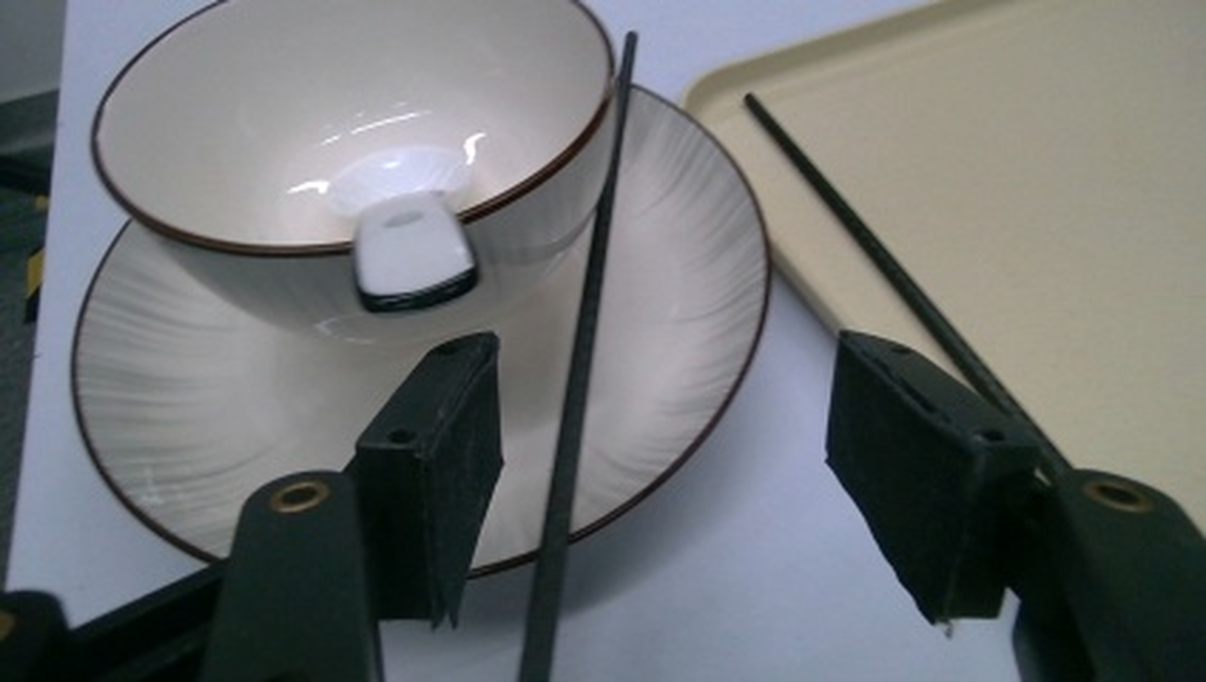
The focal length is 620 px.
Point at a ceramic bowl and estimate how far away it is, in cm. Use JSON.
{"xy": [283, 89], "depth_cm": 16.8}
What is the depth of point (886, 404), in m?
0.08
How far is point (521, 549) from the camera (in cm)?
12.4
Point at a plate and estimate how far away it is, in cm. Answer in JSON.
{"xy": [223, 402], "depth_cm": 16.7}
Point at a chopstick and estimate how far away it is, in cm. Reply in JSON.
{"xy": [957, 348], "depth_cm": 17.6}
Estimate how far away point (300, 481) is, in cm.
6.7
